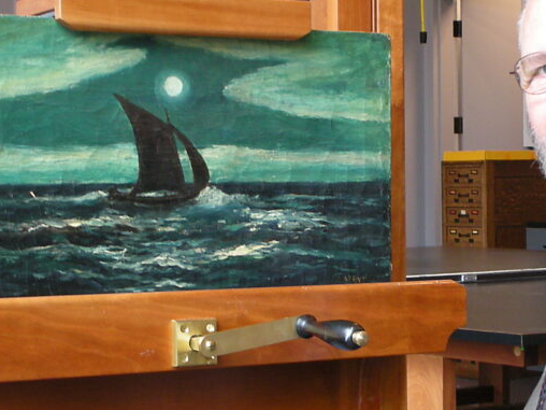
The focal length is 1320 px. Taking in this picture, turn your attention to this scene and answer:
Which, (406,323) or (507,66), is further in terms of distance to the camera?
(507,66)

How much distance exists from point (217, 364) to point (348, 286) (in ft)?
0.56

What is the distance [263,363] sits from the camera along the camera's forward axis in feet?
4.48

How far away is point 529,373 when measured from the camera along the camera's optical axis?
5.72 m

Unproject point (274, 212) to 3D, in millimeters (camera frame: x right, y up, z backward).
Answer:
(2, -8, -1432)

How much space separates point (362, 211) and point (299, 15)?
23 cm

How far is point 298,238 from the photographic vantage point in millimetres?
1444

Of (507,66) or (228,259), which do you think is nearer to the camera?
(228,259)

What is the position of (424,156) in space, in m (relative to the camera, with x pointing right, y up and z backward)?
(1.03, 0.33, -8.91)

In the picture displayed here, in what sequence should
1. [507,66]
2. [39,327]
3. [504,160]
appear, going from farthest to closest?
[507,66]
[504,160]
[39,327]

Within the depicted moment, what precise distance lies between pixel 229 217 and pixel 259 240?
0.14ft

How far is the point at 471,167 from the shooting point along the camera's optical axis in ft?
25.4

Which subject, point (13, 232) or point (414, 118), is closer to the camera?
point (13, 232)

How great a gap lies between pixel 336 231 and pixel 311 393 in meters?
0.18

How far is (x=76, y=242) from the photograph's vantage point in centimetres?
133

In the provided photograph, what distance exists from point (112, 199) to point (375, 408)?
1.35 feet

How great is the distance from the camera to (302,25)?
56.7 inches

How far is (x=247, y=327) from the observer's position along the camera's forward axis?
4.29 ft

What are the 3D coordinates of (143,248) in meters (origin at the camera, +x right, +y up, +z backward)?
(-0.13, -0.04, -1.36)

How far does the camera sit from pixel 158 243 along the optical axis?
137 cm

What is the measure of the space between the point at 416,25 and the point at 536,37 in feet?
25.1

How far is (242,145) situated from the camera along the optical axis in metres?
1.42

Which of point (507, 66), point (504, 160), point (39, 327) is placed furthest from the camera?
point (507, 66)
